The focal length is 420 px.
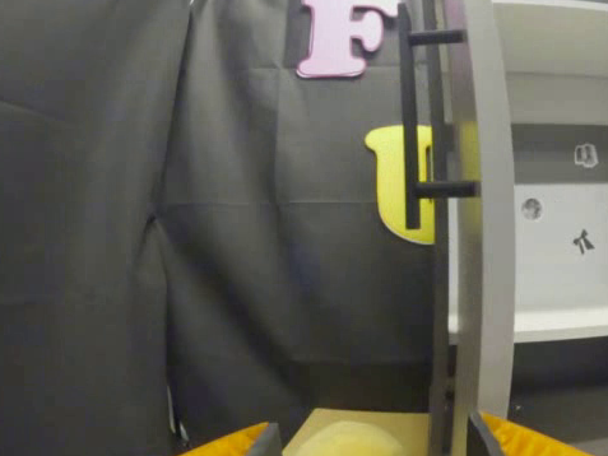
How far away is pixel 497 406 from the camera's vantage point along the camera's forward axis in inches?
6.25

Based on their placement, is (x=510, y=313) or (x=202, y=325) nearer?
(x=510, y=313)

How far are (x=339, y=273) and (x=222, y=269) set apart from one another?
11.08 inches

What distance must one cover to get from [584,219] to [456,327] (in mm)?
409

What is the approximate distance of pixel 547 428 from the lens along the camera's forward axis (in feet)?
1.36

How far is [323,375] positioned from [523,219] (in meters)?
0.63

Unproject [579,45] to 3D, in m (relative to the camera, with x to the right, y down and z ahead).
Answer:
(0.431, -0.340, 0.483)

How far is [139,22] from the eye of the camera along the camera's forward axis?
907mm

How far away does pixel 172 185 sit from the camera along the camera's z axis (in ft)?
3.29

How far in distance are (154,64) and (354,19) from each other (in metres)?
0.57

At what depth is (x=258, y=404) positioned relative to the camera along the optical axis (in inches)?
38.01

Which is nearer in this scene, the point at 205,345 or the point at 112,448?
the point at 112,448

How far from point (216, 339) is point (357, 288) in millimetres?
381

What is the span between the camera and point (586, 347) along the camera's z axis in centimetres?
55.2

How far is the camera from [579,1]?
14.95 inches

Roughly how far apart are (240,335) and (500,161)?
2.953 feet

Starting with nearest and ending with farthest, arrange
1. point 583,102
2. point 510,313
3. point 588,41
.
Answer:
point 510,313 < point 588,41 < point 583,102

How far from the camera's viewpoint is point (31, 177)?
0.66 meters

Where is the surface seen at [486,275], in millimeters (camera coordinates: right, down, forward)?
(79, 24, 164)

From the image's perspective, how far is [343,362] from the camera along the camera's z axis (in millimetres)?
938

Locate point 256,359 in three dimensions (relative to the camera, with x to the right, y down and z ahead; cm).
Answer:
(-12.5, 36.9, 96.2)

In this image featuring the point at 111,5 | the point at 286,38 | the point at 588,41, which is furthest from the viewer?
the point at 286,38

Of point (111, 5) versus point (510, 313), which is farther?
point (111, 5)
